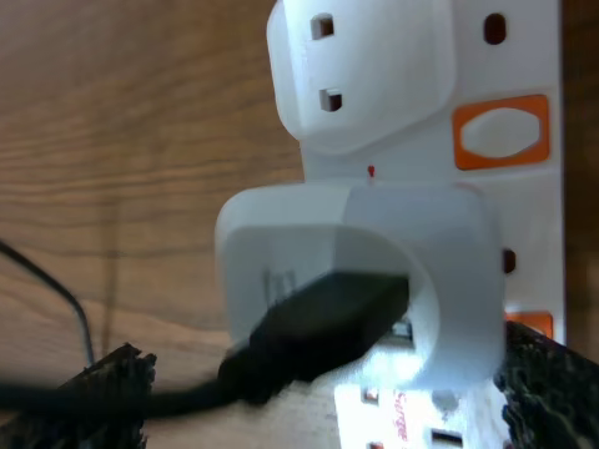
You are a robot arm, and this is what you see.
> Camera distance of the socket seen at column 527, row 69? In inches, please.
3.6 inches
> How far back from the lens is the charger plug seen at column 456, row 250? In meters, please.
0.076 meters
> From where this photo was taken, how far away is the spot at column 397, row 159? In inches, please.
4.1 inches
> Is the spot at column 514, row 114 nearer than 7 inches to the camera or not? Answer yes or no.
Yes
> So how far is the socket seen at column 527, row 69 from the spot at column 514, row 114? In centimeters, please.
1.0 centimeters
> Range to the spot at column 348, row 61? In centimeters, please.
10.2 centimeters
